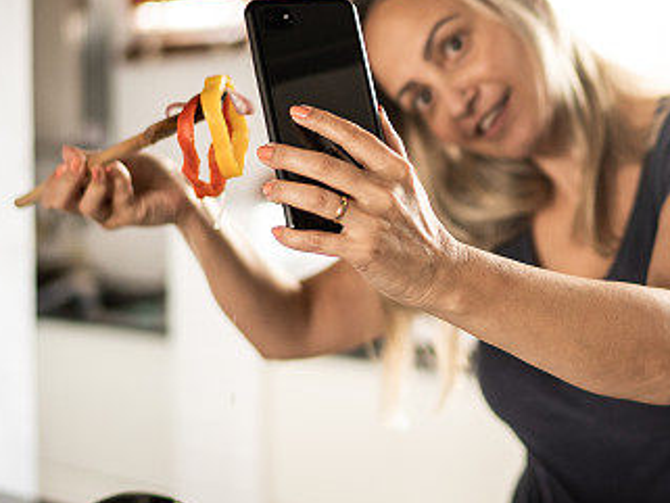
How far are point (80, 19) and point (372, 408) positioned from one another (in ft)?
6.80

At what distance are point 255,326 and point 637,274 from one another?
417 mm

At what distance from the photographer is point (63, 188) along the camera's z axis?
1.28 m

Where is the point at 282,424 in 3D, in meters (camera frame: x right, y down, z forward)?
(-0.12, 0.40, 3.37)

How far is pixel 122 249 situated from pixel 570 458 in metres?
3.28

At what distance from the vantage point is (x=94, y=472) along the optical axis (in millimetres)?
3946

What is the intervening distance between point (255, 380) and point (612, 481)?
6.92 ft

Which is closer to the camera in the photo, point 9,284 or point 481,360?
point 481,360

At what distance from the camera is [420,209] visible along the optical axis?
0.94 meters

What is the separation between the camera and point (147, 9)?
180 inches

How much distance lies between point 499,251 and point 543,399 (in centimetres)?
20

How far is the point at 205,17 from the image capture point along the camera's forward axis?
440cm

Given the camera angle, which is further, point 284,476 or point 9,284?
point 284,476

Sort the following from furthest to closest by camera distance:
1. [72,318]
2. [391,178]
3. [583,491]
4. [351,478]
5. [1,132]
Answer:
[72,318] > [351,478] > [1,132] > [583,491] > [391,178]

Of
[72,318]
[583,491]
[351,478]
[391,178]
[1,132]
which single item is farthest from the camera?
[72,318]

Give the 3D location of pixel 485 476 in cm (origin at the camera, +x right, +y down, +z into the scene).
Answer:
(30, 45, 289)

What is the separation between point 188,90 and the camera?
14.3 feet

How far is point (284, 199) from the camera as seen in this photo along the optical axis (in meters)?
0.92

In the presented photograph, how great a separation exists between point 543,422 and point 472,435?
1515 millimetres

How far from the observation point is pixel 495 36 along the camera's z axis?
4.64ft

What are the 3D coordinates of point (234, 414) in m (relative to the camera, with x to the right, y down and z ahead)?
(-0.23, 0.39, 3.50)

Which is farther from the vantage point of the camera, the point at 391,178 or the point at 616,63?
the point at 616,63

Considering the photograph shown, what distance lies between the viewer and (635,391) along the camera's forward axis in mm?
1051
